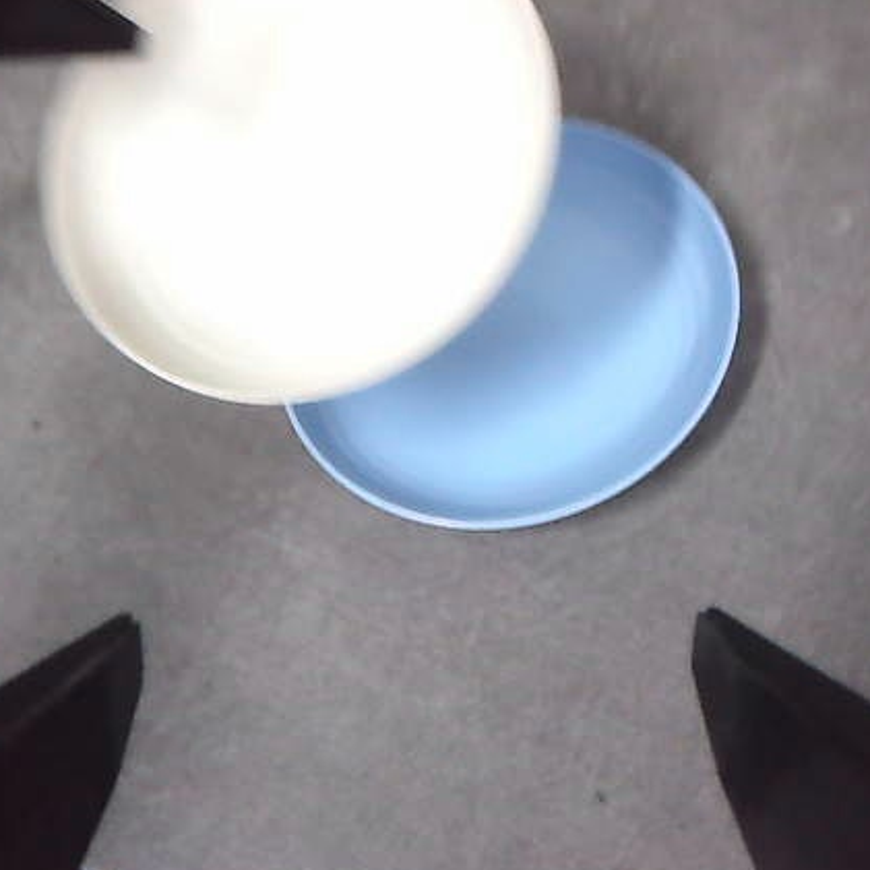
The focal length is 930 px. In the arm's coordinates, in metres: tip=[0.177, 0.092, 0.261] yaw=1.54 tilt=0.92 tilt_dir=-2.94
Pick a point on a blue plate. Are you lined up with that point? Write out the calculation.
Blue plate: at (567, 362)
Where the gripper would land, going straight down: (613, 835)
Error right in the picture ≈ 0.001 m
Error up in the picture ≈ 0.186 m
Picture right, in the arm's axes = (cos(yaw), sin(yaw)) = (cos(1.54), sin(1.54)) = (0.031, 1.000)
Picture up, in the arm's axes = (-sin(yaw), cos(yaw)) = (-1.000, 0.031)
Move = error right × picture right + error up × picture up = 0.001 × (0.031, 1.000) + 0.186 × (-1.000, 0.031) = (-0.186, 0.007) m
Goal = tip + move = (0.177, 0.092) + (-0.186, 0.007) = (-0.009, 0.099) m
Length of the move = √((-0.186)² + 0.007²) = 0.186 m
Lined up (within 0.02 m)? 0.186 ≥ 0.02, so no
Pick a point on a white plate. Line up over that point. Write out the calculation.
White plate: at (298, 153)
Where the gripper would land, going straight down: (613, 835)
Error right in the picture ≈ -0.086 m
Error up in the picture ≈ 0.236 m
Picture right, in the arm's axes = (cos(yaw), sin(yaw)) = (cos(1.54), sin(1.54)) = (0.031, 1.000)
Picture up, in the arm's axes = (-sin(yaw), cos(yaw)) = (-1.000, 0.031)
Move = error right × picture right + error up × picture up = -0.086 × (0.031, 1.000) + 0.236 × (-1.000, 0.031) = (-0.239, -0.079) m
Goal = tip + move = (0.177, 0.092) + (-0.239, -0.079) = (-0.062, 0.013) m
Length of the move = √((-0.239)² + (-0.079)²) = 0.252 m
Lined up before moving (within 0.02 m)? 0.252 ≥ 0.02, so no
